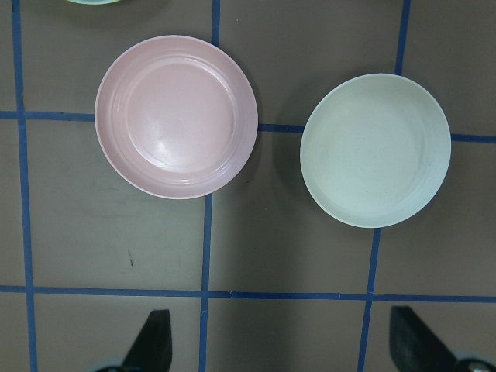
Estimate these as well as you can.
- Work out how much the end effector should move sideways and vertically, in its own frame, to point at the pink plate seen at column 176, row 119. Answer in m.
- left: 0.110m; up: 0.113m
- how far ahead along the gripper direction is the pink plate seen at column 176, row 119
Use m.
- approximately 0.325m
